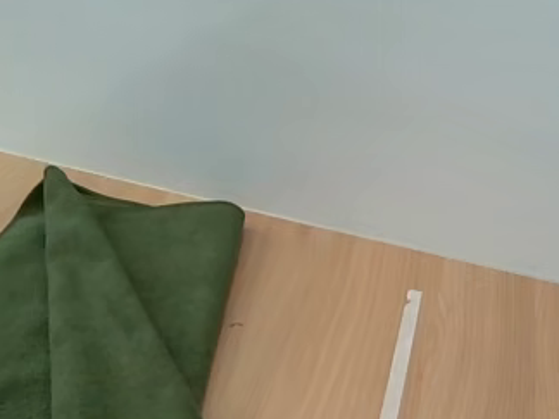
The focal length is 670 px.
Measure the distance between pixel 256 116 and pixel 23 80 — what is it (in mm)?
216

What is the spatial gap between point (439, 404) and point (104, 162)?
15.26 inches

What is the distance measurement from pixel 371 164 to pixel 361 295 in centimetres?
11.2

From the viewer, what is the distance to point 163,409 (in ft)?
1.333

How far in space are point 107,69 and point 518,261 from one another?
39.2cm

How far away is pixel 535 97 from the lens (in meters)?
0.499

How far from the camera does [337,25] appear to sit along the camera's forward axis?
1.692ft

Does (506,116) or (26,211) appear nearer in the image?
(506,116)

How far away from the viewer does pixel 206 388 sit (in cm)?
45.5

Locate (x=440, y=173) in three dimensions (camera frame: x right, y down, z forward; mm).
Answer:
(135, -30, 556)

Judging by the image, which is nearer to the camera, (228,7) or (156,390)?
(156,390)

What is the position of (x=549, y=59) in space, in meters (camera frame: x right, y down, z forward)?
(0.195, -0.108, 0.482)

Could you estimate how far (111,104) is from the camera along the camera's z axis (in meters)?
0.616

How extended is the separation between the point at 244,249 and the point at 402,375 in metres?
0.184

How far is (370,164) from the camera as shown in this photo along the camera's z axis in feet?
1.876

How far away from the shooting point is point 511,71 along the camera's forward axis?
1.622 feet

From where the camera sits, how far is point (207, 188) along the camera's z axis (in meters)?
0.638

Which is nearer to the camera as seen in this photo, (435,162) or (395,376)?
(395,376)

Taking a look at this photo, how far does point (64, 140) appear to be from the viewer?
25.79 inches

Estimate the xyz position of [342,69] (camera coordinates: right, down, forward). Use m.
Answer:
(0.050, -0.107, 0.534)

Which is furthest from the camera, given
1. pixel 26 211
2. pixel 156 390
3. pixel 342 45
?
pixel 26 211

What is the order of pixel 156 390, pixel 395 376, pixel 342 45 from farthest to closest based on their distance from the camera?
pixel 342 45 → pixel 395 376 → pixel 156 390

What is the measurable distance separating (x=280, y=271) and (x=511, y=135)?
21.6 centimetres
